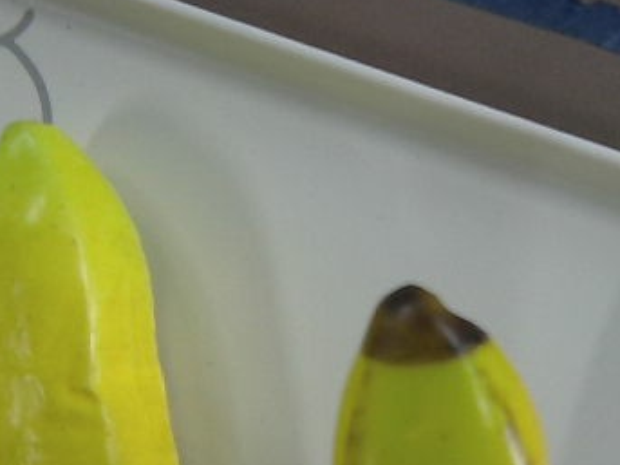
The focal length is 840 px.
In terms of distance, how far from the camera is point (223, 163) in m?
0.196

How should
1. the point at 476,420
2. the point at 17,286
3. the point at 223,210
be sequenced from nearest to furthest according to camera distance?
the point at 476,420 < the point at 17,286 < the point at 223,210

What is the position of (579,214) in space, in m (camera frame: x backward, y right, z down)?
(-0.181, 0.059, -0.004)

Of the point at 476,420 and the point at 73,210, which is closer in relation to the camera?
the point at 476,420

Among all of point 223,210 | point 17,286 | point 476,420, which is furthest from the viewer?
point 223,210

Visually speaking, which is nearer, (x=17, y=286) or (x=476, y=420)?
(x=476, y=420)

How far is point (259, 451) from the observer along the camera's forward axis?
0.195m

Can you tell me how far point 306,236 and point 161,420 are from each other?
0.165 feet

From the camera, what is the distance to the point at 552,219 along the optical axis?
0.182m

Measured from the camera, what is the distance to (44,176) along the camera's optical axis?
17.6 centimetres

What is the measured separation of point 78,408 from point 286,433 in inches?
1.92

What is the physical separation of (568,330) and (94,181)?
0.107 metres

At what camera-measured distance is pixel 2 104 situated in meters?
0.206

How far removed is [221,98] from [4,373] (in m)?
0.075

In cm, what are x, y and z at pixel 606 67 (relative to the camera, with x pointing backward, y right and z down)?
(-18.2, 6.6, -3.7)

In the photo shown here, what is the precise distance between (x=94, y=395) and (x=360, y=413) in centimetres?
6.1

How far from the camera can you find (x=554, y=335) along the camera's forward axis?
18.3cm

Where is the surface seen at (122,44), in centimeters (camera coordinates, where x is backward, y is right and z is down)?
(-20.0, -4.3, -4.4)

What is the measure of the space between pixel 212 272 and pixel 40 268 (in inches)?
1.57

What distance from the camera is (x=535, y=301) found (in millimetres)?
183

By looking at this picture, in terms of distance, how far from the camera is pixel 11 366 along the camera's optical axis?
0.171 m

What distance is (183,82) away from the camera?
19.8 centimetres
